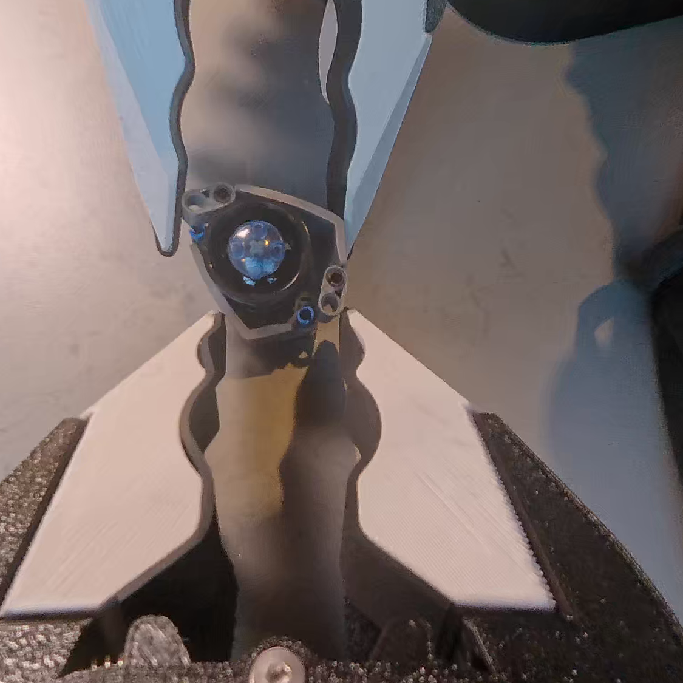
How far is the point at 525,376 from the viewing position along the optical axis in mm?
179

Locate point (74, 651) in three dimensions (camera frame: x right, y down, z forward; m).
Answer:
(-0.032, 0.037, 0.053)

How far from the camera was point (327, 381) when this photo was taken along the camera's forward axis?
0.164 m

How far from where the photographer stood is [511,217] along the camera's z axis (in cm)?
20.4

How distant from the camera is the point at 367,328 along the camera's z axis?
0.414 feet

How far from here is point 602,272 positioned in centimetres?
20.2

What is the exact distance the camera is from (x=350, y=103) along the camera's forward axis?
5.46 inches

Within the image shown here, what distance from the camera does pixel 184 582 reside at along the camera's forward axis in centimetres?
6.5

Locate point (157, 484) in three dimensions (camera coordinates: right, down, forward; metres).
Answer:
(-0.030, 0.024, 0.076)

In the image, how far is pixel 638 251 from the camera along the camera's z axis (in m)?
0.209

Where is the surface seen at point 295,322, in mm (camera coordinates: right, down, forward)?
(-15, -5, 145)

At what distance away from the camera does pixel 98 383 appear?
5.86 inches
